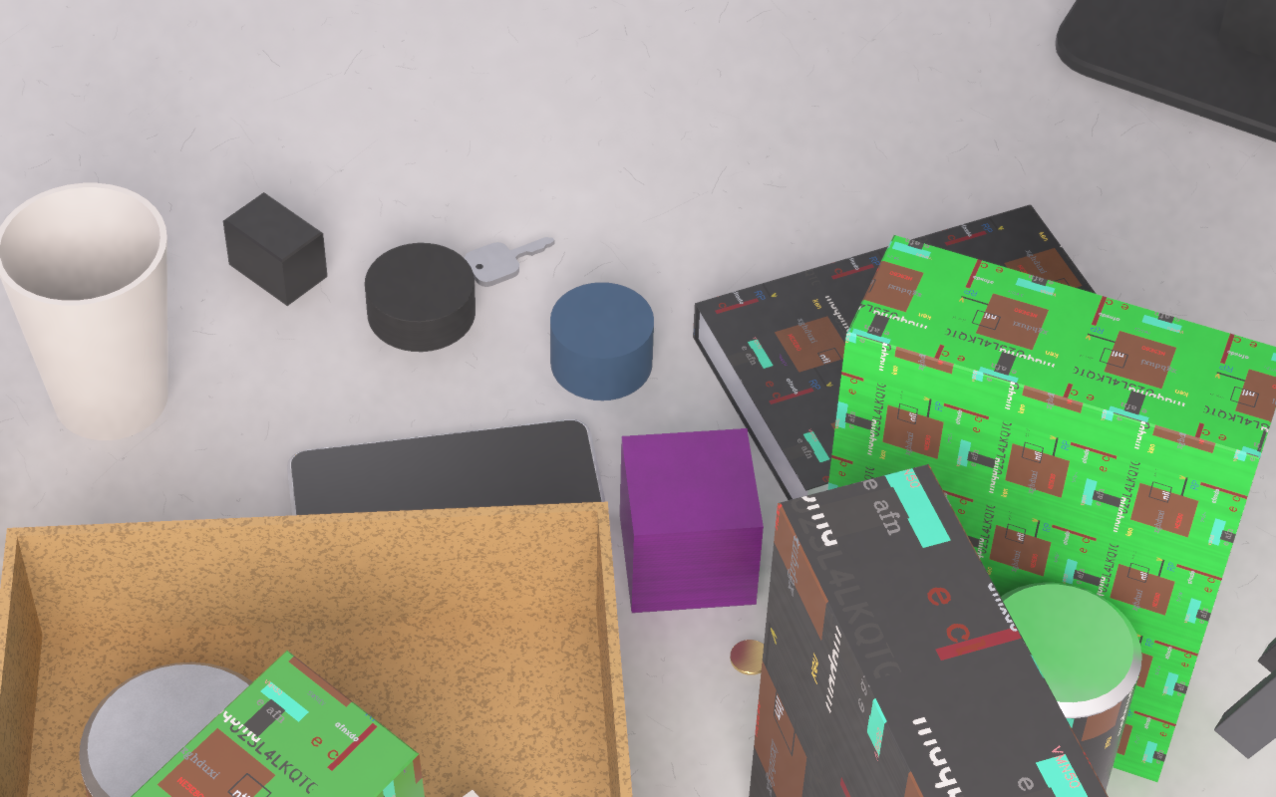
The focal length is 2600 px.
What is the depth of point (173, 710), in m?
1.10
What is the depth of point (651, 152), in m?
1.39
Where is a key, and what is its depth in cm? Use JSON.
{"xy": [501, 260], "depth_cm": 133.1}
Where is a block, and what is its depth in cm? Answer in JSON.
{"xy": [275, 248], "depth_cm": 129.2}
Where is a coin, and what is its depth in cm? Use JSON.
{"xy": [747, 657], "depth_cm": 117.3}
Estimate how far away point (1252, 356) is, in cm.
100.2
